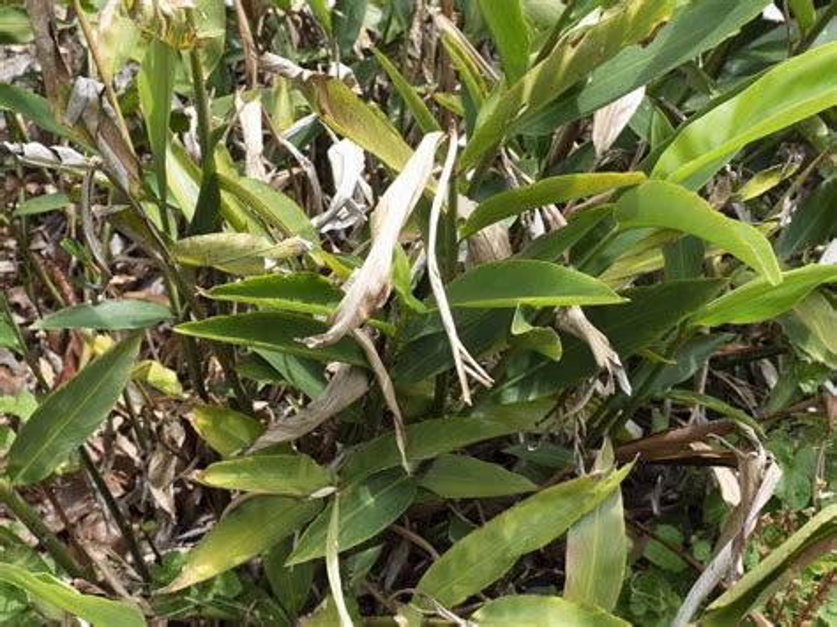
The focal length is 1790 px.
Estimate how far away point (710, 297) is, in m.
1.660
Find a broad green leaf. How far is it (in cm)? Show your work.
Location: (617, 329)
Edge pixels: (493, 401), (719, 279)
Apparent size = √((719 − 493)² + (401 − 279)²) = 257 px
Real size ≈ 24.6 cm
Distance = focal length × real size / apparent size = 1790 × 24.6 / 257 = 171.3 cm
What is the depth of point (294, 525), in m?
1.766
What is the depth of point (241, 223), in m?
1.790
